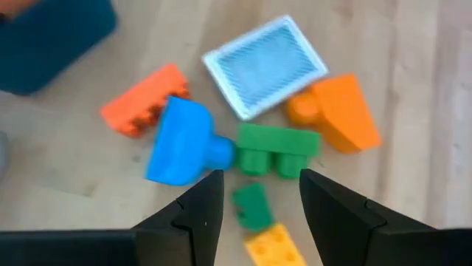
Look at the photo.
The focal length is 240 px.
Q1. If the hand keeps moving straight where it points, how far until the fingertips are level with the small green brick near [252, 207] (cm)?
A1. The small green brick near [252, 207]: 4.4 cm.

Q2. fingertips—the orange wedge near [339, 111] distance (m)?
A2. 0.113 m away.

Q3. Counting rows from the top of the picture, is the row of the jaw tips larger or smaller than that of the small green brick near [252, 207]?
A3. The row number is smaller for the jaw tips.

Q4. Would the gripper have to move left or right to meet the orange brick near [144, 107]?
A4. Easy: left.

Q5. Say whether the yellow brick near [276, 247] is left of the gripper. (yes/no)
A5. No

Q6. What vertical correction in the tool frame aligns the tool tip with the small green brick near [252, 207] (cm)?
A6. Shift 4.9 cm down.

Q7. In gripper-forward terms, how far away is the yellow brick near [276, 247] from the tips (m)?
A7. 0.038 m.

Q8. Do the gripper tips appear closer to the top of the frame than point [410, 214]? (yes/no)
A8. Yes.

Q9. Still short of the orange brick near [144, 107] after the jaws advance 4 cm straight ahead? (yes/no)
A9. Yes

